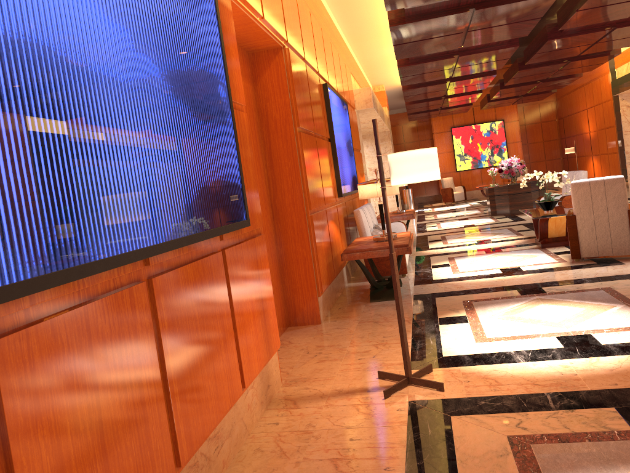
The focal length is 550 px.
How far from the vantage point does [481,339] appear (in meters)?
4.08

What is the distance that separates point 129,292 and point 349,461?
137 cm

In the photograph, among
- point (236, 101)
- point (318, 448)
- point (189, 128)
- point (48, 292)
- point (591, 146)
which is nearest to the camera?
point (48, 292)

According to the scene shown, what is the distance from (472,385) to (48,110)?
2738 millimetres

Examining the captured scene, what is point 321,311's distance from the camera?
529 centimetres

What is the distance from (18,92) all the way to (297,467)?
6.65ft

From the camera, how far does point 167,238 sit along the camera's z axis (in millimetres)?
2142

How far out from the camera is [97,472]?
163cm

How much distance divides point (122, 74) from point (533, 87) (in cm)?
1585

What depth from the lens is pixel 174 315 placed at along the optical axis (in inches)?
87.8

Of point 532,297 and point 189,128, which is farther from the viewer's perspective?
point 532,297

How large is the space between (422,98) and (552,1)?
7.70 m

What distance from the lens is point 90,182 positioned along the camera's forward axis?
1690 millimetres

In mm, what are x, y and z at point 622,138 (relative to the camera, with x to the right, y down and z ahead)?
(8972, -2206, 15884)

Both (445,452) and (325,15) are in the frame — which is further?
(325,15)

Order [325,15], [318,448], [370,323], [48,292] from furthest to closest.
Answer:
1. [325,15]
2. [370,323]
3. [318,448]
4. [48,292]

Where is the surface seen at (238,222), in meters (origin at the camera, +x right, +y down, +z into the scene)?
(-0.42, 0.04, 2.96)

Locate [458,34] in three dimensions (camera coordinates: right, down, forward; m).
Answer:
(2.17, -2.72, 8.25)

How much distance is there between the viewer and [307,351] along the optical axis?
440 centimetres

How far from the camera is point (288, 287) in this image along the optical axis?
5.24 meters

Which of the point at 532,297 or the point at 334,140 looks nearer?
the point at 532,297

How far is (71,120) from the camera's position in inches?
64.5

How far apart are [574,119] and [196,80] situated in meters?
20.5
